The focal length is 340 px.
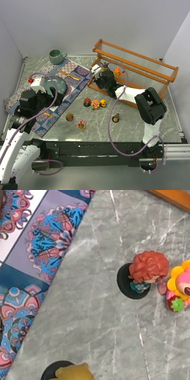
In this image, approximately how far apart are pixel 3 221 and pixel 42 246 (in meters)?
0.051

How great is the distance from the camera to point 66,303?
385 millimetres

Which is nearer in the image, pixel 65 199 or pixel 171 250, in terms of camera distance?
pixel 65 199

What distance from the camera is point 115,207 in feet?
1.452

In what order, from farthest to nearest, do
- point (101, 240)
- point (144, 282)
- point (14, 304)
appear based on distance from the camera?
point (101, 240), point (144, 282), point (14, 304)

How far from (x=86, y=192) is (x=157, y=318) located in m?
0.180

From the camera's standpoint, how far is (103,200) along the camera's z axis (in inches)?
17.28

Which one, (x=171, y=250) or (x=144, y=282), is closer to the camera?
(x=144, y=282)

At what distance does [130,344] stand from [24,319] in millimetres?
127

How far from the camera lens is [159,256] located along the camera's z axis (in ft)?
1.248

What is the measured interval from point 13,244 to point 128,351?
179mm

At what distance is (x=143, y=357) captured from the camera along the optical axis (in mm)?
401

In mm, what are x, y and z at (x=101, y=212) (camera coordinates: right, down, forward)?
(9, -93, 433)

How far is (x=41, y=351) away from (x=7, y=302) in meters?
0.063

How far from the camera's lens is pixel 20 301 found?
36.2cm

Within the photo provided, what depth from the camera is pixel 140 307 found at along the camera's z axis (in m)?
0.417

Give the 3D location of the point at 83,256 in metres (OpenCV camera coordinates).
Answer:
(-0.013, -0.034, 0.408)

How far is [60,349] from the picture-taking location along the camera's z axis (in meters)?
0.369

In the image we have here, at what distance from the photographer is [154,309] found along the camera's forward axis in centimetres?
42.3

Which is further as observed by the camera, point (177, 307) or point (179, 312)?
point (179, 312)

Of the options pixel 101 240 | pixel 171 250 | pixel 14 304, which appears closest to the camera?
pixel 14 304

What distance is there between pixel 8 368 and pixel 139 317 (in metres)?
0.164

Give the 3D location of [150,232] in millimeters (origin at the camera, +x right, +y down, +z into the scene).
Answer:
(75, -70, 452)
